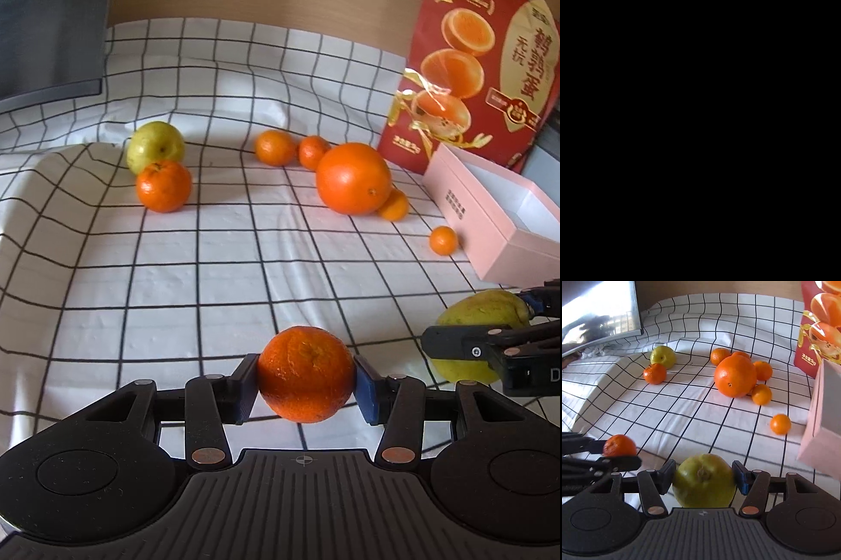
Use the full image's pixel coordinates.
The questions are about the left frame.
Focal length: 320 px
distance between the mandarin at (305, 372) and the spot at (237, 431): 6 cm.
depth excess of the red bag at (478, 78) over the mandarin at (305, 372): 19 cm.
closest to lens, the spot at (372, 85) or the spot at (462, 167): The spot at (462, 167).
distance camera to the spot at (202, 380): 10 cm.
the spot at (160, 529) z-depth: 4 cm.
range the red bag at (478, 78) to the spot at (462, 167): 15 cm.
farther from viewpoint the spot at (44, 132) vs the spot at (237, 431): The spot at (44, 132).
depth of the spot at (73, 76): 22 cm.
